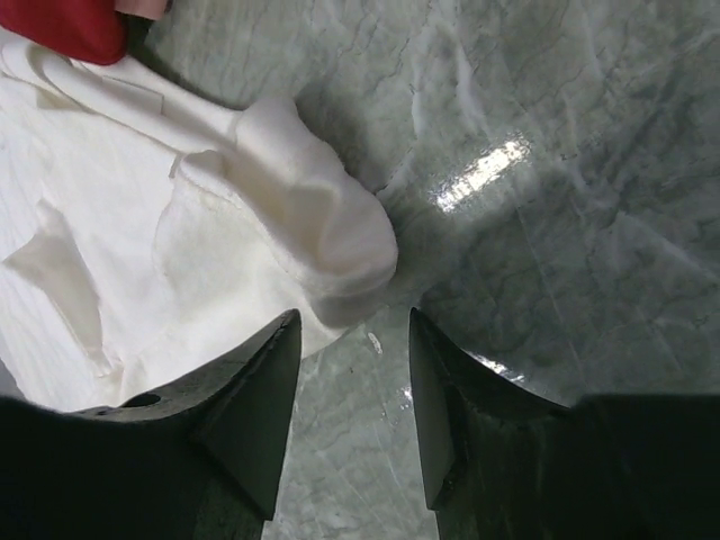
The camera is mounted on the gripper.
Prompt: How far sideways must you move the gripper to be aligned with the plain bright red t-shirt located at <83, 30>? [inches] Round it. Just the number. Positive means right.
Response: -4

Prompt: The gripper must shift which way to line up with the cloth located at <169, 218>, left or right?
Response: left

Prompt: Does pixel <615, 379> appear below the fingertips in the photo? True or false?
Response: true

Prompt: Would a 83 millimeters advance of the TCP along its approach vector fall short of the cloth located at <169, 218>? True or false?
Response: false

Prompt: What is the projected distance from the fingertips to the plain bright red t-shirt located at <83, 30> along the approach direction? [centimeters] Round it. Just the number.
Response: 9

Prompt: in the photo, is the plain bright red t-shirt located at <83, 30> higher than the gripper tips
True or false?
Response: true

